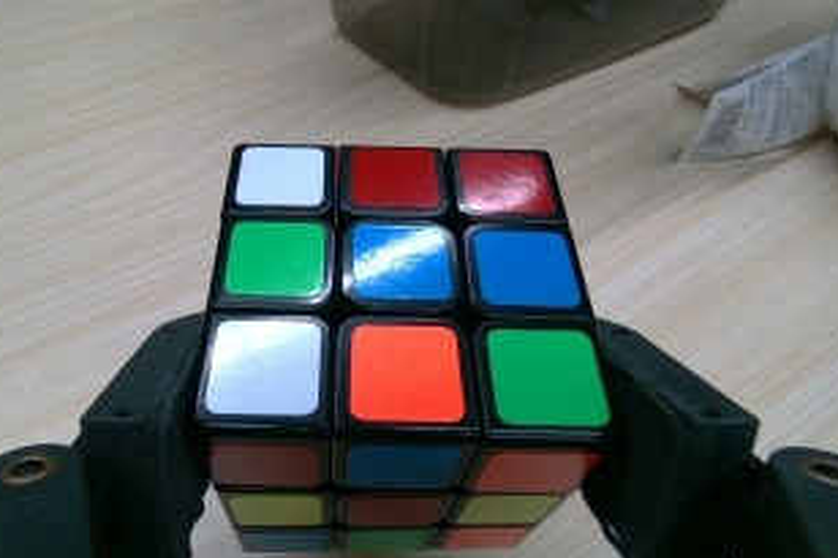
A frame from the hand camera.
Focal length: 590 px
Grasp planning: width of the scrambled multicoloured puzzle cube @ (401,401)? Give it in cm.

The width across the scrambled multicoloured puzzle cube @ (401,401) works out to 5.2 cm.

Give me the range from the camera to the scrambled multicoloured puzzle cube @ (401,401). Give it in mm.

The estimated depth of the scrambled multicoloured puzzle cube @ (401,401) from the camera is 73 mm.

